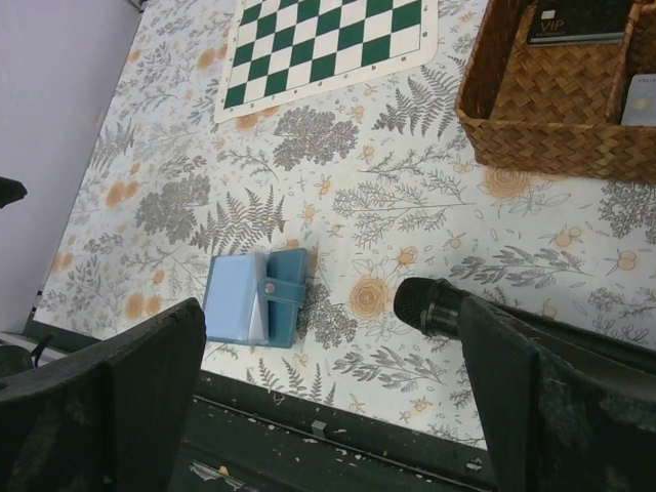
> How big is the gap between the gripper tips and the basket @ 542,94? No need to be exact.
Around 36 centimetres to the basket @ 542,94.
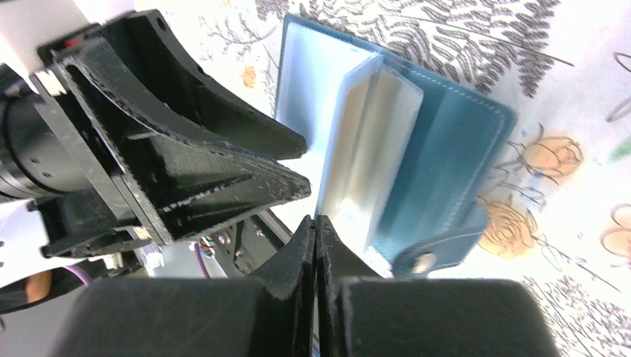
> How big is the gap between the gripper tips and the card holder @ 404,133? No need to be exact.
Around 6 centimetres to the card holder @ 404,133.
